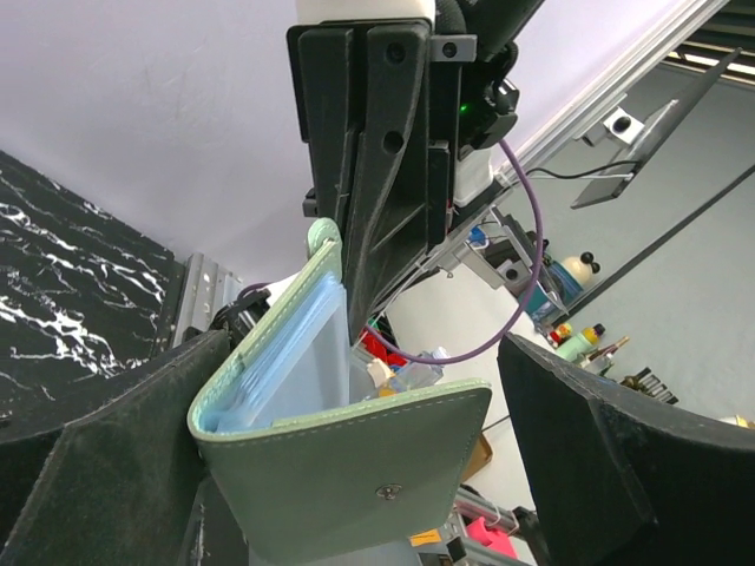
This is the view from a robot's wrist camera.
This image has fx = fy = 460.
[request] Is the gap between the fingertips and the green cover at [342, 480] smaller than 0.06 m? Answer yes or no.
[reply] Yes.
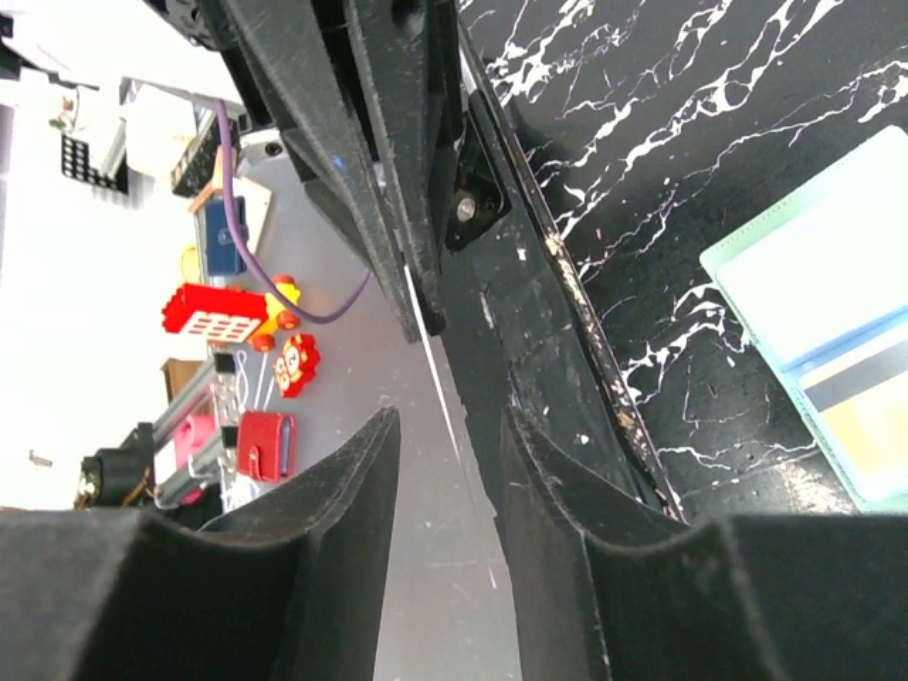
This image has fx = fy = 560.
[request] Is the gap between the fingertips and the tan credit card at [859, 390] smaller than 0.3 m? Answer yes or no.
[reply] Yes.
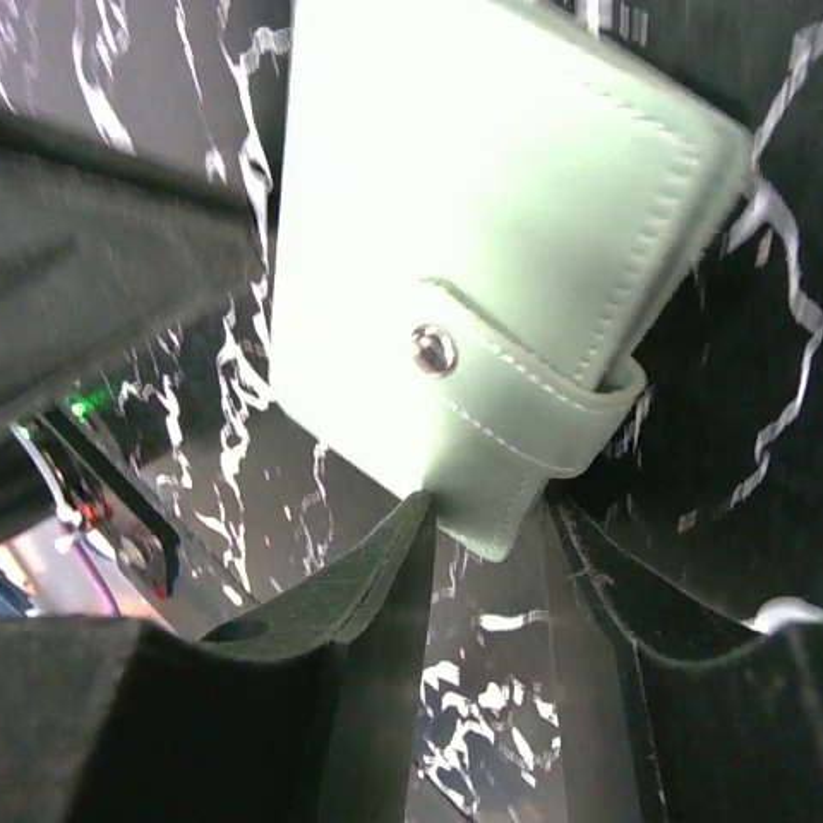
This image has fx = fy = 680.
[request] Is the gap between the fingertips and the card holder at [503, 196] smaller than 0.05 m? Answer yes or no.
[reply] No.
